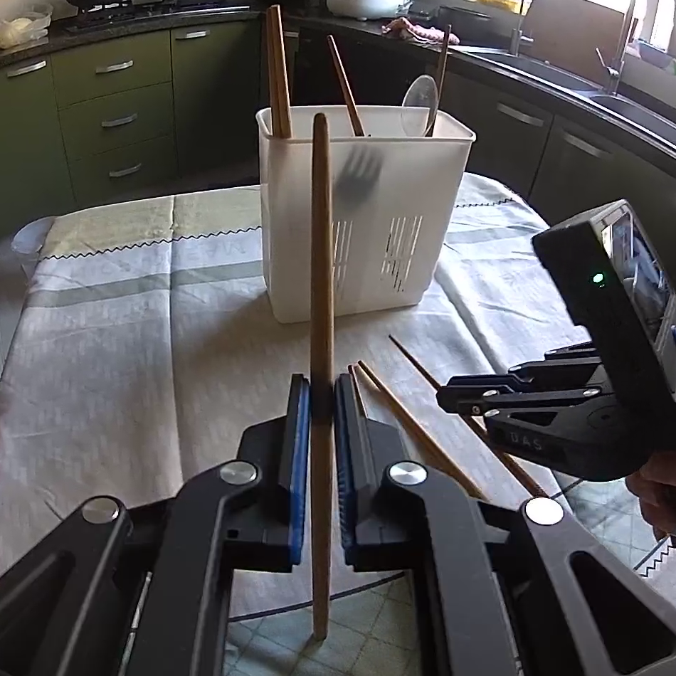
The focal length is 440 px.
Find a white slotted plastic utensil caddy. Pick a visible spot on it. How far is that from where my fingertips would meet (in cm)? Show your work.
Where the fingertips would meet: at (317, 396), depth: about 13.1 cm
White slotted plastic utensil caddy: at (395, 180), depth: about 27.8 cm
Forward = object depth - fingertip depth = 27.8 - 13.1 = 14.7 cm
Right of the fingertips: about 5.0 cm
Down from the fingertips: about -10.1 cm
Total distance = sqrt(forward^2 + right^2 + down^2) = sqrt(14.7^2 + 5.0^2 + (-10.1)^2) = 18.5 cm
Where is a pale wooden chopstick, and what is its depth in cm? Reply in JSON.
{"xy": [526, 482], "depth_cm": 24.8}
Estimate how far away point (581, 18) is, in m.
1.040
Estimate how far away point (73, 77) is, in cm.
126.6
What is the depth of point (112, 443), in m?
0.252
